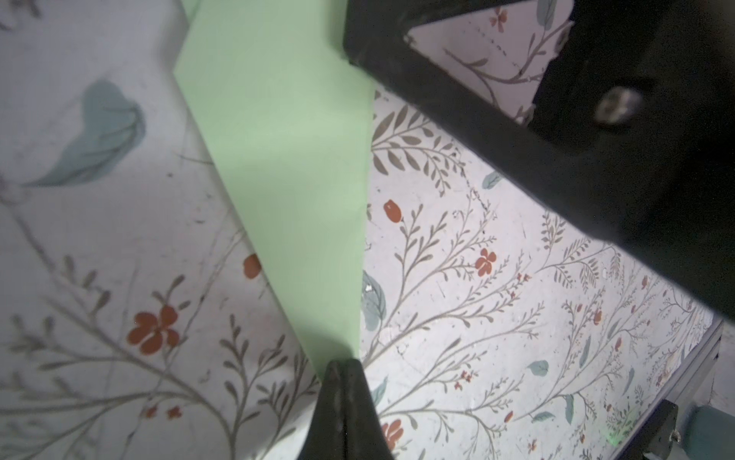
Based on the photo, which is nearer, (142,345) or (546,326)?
(142,345)

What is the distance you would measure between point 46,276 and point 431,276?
12.1 cm

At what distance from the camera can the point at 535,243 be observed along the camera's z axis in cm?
14.5

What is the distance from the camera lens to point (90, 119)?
0.060 m

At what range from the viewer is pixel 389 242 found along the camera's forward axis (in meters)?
0.101

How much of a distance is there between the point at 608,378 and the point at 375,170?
28.1cm

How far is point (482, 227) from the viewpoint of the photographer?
0.124 metres

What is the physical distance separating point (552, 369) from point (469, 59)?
0.628ft

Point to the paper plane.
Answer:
(286, 159)

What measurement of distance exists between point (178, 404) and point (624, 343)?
330 mm

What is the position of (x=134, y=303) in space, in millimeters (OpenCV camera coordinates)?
(-56, 19, 69)

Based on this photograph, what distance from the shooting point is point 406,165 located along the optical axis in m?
0.100

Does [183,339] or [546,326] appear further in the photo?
[546,326]

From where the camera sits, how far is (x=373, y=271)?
0.100m

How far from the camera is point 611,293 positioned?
198 millimetres

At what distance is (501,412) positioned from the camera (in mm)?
152

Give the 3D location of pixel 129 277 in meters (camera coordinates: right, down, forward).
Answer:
(-0.057, 0.012, 0.067)

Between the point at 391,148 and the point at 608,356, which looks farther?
the point at 608,356
